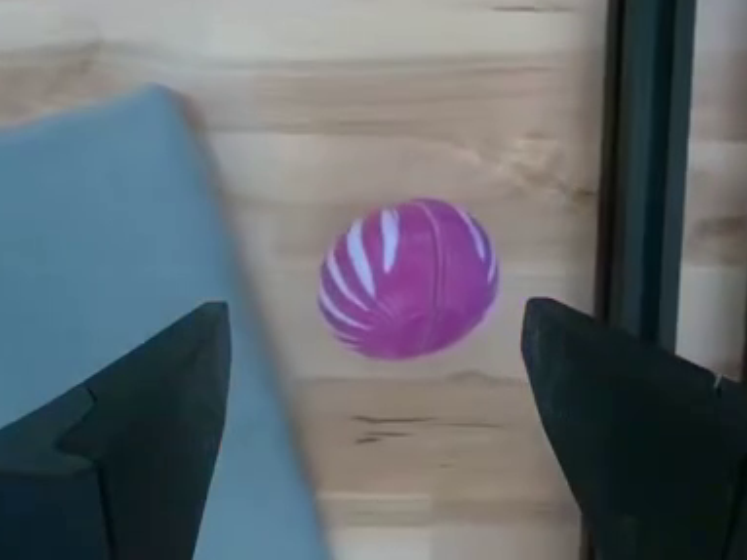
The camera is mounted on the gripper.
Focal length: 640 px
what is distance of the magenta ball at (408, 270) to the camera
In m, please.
It's roughly 0.176 m from the lens.
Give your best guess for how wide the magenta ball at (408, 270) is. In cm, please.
That'd be about 5.3 cm.
